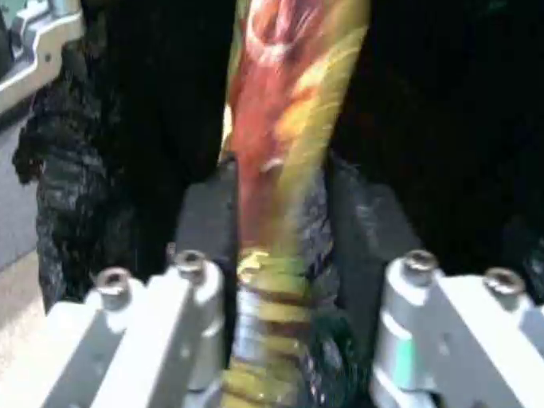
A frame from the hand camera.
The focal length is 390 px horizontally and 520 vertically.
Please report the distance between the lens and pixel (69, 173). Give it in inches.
6
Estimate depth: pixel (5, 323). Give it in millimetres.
572
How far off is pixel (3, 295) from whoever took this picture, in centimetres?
61
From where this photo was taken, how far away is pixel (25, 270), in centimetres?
63
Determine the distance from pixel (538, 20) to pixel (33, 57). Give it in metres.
0.19
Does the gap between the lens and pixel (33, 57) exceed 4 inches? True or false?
True.
